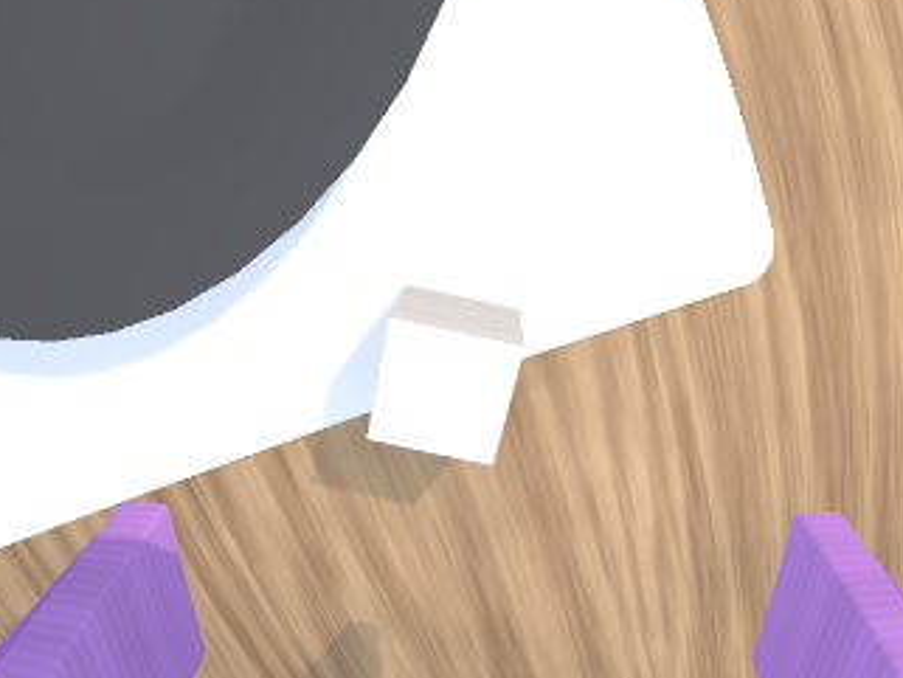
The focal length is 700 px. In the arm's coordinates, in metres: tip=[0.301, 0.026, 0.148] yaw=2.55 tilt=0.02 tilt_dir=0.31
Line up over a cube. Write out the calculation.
Cube: at (445, 375)
Going straight down, the gripper lands at: (487, 365)
Error right in the image ≈ -0.009 m
Error up in the image ≈ -0.003 m
Image right, in the arm's axes = (cos(yaw), sin(yaw)) = (cos(2.55), sin(2.55)) = (-0.830, 0.558)
Image up, in the arm's axes = (-sin(yaw), cos(yaw)) = (-0.558, -0.830)
Move = error right · image right + error up · image up = -0.009 · (-0.830, 0.558) + (-0.003) · (-0.558, -0.830) = (0.009, -0.003) m
Target = tip + move = (0.301, 0.026) + (0.009, -0.003) = (0.310, 0.023) m
Length of the move = √(0.009² + (-0.003)²) = 0.009 m
Lined up to begin with (within 0.02 m)? 0.009 < 0.02, so yes
